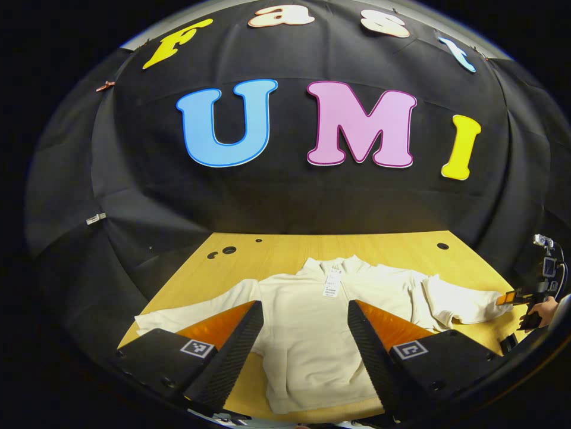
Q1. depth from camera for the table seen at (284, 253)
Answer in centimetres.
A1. 64.9 centimetres

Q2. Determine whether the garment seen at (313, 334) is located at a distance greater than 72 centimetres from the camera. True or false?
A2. false

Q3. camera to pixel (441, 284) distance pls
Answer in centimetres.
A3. 31.5 centimetres

